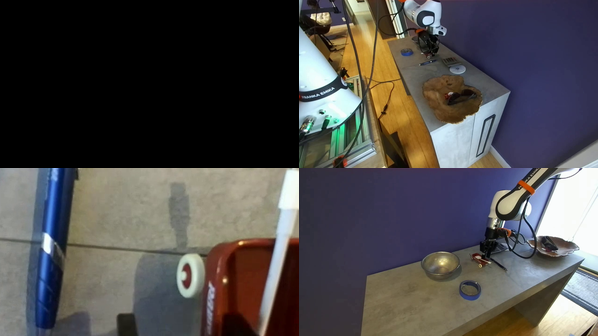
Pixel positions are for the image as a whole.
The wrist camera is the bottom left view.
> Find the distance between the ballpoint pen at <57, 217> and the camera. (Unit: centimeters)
16.4 cm
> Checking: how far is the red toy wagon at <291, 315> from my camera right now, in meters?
0.178 m
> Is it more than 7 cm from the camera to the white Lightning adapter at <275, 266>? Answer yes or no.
yes
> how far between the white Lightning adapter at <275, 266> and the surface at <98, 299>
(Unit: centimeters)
7.9 cm
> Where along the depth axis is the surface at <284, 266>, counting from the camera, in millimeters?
177 mm
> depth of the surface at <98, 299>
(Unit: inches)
7.4 in
